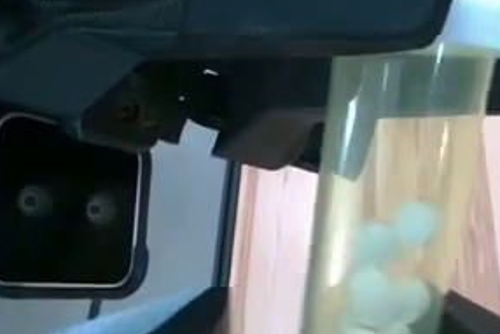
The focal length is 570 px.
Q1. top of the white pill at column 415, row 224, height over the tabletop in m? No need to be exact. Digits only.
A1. 0.26

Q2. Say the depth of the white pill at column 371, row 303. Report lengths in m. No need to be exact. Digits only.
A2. 0.09

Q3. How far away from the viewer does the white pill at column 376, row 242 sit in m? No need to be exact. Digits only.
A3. 0.09

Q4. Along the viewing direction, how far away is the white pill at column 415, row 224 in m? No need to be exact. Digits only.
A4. 0.09

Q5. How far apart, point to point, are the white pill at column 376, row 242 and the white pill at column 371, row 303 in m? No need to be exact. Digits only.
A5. 0.01

